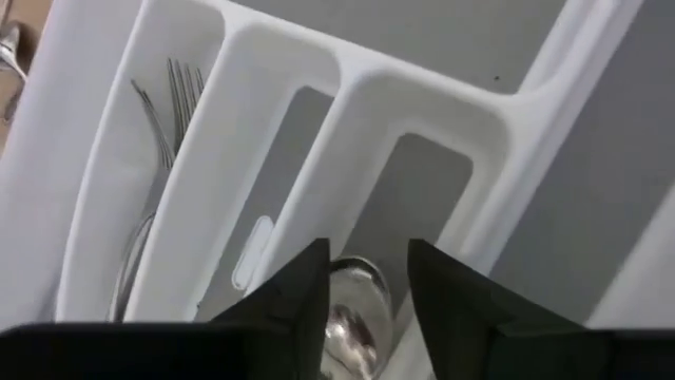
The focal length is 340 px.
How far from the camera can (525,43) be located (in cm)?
12.6

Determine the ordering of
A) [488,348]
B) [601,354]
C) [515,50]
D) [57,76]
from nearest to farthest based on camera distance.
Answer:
[601,354] → [488,348] → [515,50] → [57,76]

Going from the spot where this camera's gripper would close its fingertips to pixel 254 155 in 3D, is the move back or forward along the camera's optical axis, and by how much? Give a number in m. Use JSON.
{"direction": "forward", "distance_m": 0.058}

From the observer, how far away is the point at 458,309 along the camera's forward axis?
0.238 ft

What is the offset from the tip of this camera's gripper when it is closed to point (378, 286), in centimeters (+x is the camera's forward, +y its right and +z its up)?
(1.9, 0.4, -1.7)

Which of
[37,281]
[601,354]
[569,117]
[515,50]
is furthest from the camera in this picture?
[37,281]

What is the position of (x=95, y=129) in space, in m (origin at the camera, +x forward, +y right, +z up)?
(0.216, -0.155, 0.040)

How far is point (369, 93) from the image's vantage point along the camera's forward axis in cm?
11.7

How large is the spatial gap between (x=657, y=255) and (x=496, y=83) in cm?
7.5

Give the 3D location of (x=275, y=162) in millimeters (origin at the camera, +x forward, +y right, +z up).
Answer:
(163, -30, 14)

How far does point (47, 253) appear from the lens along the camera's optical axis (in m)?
0.226

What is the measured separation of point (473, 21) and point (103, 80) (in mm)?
212

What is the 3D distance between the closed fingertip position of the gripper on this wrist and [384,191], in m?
0.034

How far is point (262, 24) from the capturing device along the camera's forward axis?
0.127 m

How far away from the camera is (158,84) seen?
0.188 m

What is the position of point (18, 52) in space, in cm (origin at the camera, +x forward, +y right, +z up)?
(27.4, -25.9, 11.2)

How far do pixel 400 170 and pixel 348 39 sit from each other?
0.068 m

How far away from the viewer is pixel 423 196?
123mm

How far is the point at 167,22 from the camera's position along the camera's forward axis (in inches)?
6.48

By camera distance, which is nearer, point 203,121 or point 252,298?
point 252,298

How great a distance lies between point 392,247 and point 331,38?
0.261 ft

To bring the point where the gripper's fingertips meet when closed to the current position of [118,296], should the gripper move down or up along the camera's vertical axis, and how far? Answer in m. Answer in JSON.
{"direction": "down", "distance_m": 0.042}

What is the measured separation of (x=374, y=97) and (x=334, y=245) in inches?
2.40

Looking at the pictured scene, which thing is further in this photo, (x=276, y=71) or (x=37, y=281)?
(x=37, y=281)

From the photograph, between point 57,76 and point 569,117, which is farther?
point 57,76

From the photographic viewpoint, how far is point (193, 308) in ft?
0.583

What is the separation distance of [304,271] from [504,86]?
10.4 cm
